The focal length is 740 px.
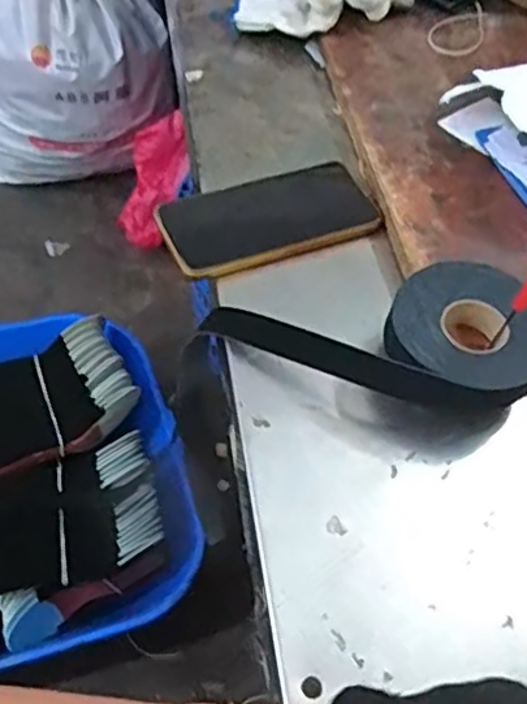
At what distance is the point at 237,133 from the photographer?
617 millimetres

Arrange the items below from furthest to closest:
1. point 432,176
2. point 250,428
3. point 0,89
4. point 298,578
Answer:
point 0,89
point 432,176
point 250,428
point 298,578

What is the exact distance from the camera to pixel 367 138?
24.52 inches

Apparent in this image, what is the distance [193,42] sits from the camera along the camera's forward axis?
713mm

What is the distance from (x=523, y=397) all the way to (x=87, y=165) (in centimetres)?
124.7

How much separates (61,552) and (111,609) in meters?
0.121

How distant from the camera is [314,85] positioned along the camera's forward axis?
69.2cm

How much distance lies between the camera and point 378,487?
442 mm

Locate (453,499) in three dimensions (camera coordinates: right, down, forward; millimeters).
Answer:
(112, 88, 443)

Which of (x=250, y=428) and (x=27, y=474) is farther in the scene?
(x=27, y=474)

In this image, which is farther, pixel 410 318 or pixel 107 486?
pixel 107 486

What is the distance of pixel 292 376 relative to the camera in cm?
48.8

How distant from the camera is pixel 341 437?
0.464m

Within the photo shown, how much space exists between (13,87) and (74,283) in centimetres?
38.1

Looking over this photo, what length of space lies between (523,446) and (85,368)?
2.278 feet

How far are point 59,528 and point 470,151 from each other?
647 mm

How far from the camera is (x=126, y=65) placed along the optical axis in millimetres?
1409

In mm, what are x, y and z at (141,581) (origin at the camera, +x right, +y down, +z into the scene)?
(-166, 311, 983)

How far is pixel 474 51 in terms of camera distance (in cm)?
71.6

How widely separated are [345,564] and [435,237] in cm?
25.9

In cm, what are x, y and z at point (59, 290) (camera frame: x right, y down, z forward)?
(-41.8, -12.4, 150.4)

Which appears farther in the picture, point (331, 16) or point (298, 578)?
point (331, 16)

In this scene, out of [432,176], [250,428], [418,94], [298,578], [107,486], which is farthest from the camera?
[107,486]
